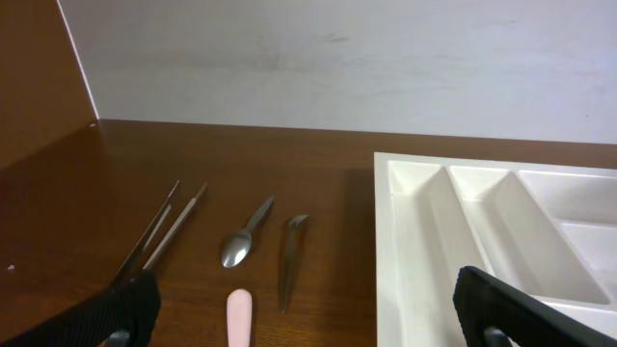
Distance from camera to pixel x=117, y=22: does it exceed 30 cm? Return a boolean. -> True
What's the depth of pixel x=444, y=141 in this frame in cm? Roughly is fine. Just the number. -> 57
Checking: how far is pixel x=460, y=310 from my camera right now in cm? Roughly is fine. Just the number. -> 9
